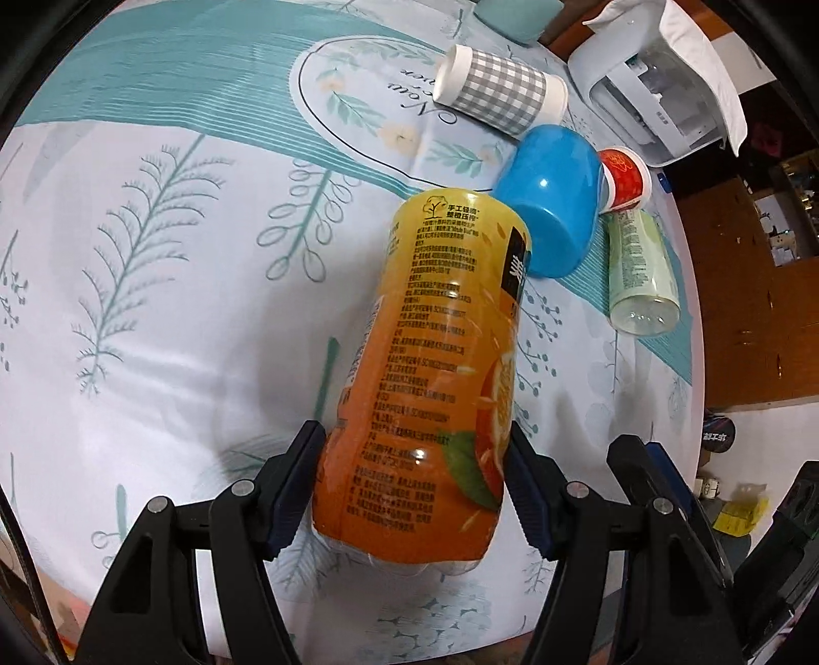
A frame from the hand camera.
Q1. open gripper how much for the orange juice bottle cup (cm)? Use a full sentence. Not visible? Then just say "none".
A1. To fit around the orange juice bottle cup, the fingers should spread 5.1 cm.

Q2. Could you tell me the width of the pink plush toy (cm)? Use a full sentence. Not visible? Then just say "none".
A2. none

